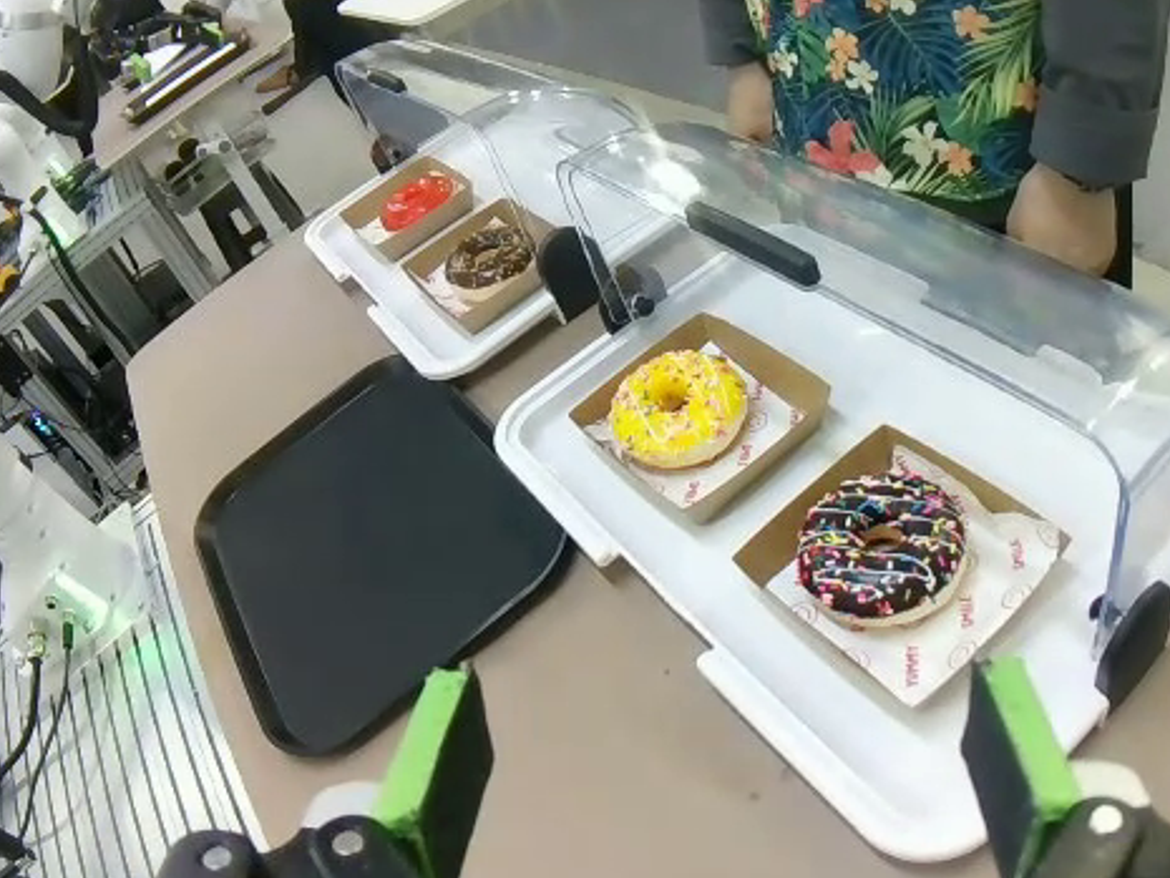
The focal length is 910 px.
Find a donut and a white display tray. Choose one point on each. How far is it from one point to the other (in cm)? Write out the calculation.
Donut: pixel (881, 554), depth ≈ 46.8 cm
White display tray: pixel (881, 761), depth ≈ 42.7 cm
Offset in the image plane ≈ 10.0 cm
Depth offset = 46.8 - 42.7 = 4.1 cm
Straight-line distance = √(offset in the image plane² + depth offset²) = √(10.0² + 4.1²) = 10.8 cm
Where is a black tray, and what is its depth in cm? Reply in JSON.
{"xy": [373, 542], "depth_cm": 65.4}
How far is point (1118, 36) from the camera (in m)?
0.49
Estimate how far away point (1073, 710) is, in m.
0.39
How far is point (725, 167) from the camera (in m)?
0.55
